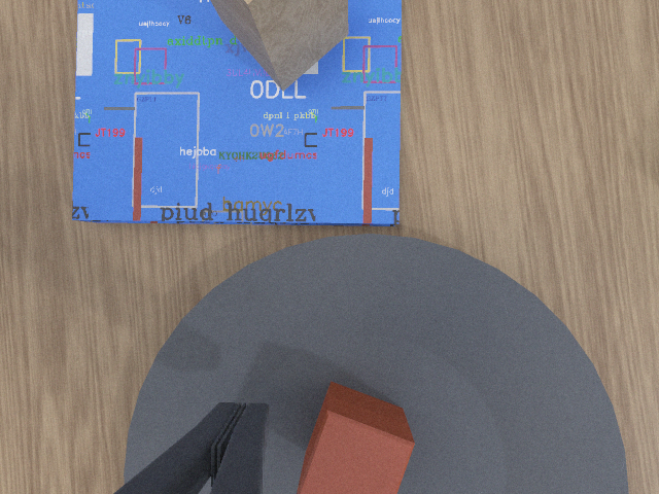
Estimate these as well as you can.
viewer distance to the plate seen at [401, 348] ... 7.6 in
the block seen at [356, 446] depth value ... 6.1 in
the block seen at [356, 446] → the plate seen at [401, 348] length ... 2.1 in
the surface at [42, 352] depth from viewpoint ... 8.1 in
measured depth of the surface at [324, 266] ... 7.3 in
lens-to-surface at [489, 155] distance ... 7.7 in
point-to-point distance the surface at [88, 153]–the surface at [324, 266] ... 5.0 in
